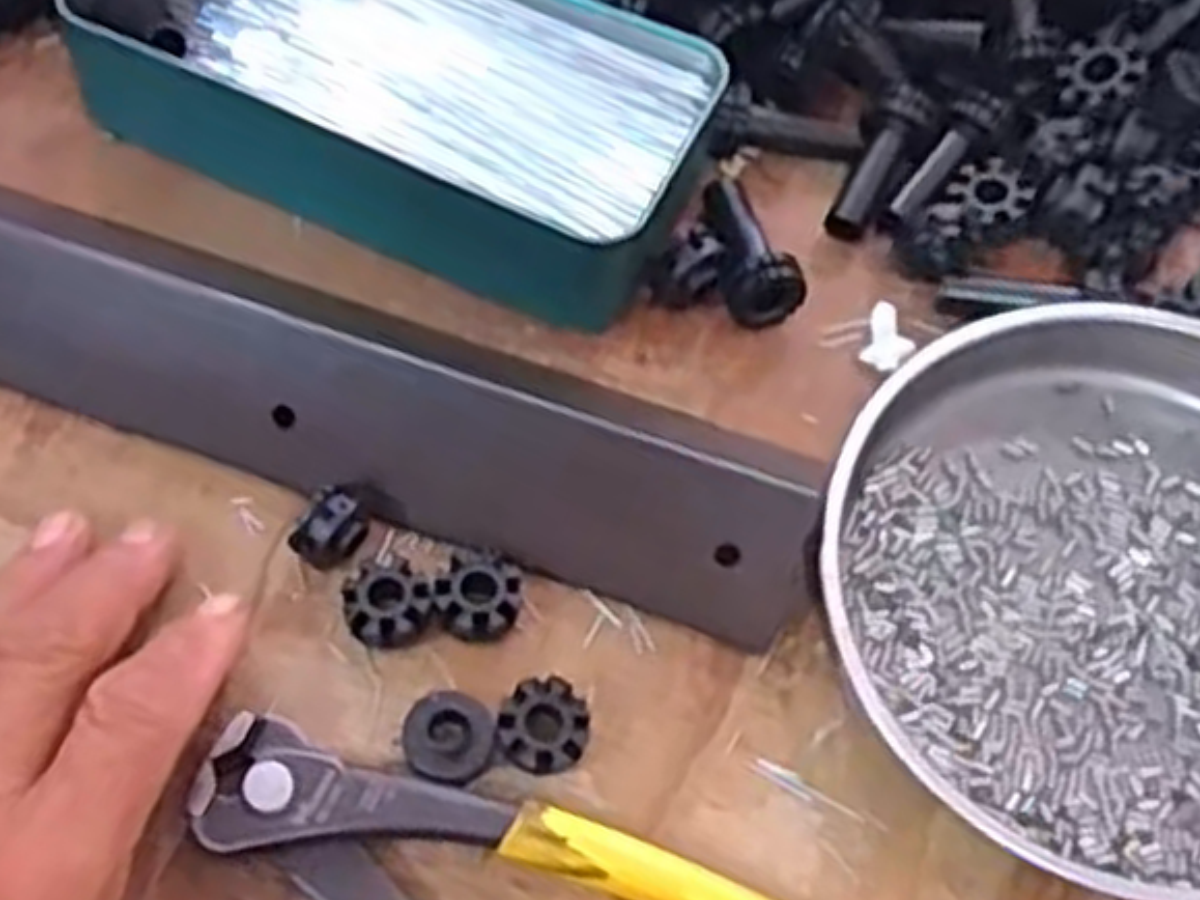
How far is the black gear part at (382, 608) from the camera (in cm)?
31.3
